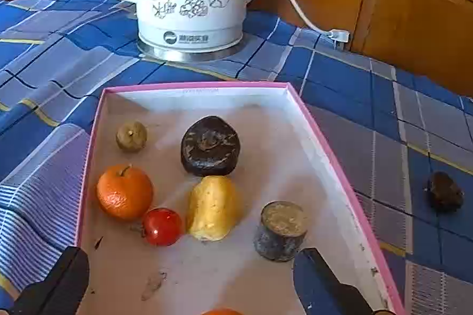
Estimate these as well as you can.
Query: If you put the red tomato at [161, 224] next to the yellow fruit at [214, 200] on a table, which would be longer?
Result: yellow fruit
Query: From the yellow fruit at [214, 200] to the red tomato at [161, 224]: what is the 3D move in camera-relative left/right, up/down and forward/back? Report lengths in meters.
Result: left by 0.034, then down by 0.014, then back by 0.006
